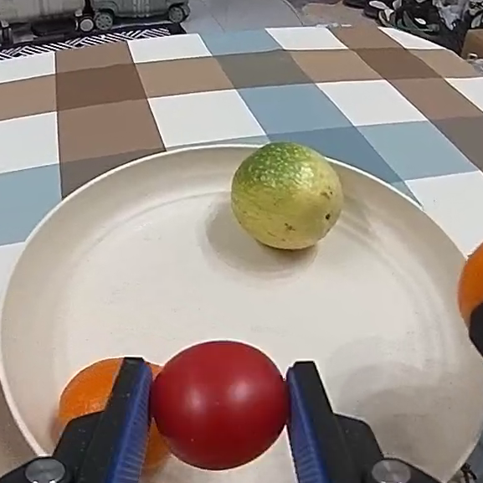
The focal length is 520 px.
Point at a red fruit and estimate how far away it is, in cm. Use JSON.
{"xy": [221, 397], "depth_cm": 11.1}
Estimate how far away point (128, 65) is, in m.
0.479
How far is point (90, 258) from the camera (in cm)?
27.5
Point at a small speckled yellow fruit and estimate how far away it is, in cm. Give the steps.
Pixel: (285, 189)
Opposite edges: (246, 159), (327, 232)
Span in pixels = √((327 − 246)² + (232 − 159)²) = 109 px
Actual span ≈ 5.9 cm
Distance = focal length × actual span ÷ span in pixels = 520 × 5.9 ÷ 109 = 28.1 cm
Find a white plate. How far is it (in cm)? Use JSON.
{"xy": [141, 264], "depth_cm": 28.1}
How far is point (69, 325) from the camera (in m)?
0.242
